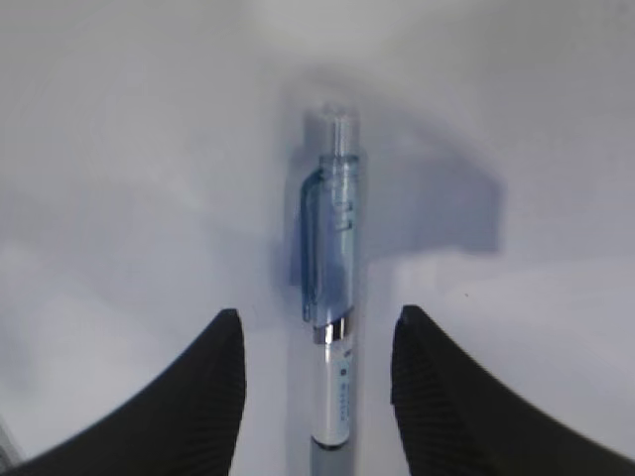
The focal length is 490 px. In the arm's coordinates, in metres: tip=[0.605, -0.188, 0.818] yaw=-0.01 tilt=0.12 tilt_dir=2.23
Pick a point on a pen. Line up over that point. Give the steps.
Pen: at (329, 195)
Spot straight below the gripper: (317, 291)
Gap right in the picture ≈ 0.004 m
Gap up in the picture ≈ 0.027 m
Picture right, in the arm's axes = (cos(yaw), sin(yaw)) = (cos(-0.01), sin(-0.01)) = (1.000, -0.010)
Picture up, in the arm's axes = (-sin(yaw), cos(yaw)) = (0.010, 1.000)
Move = gap right × picture right + gap up × picture up = 0.004 × (1.000, -0.010) + 0.027 × (0.010, 1.000) = (0.004, 0.027) m
Goal = tip + move = (0.605, -0.188) + (0.004, 0.027) = (0.609, -0.161) m
Length of the move = √(0.004² + 0.027²) = 0.027 m
Lined up before the move (within 0.02 m)? 0.027 ≥ 0.02, so no
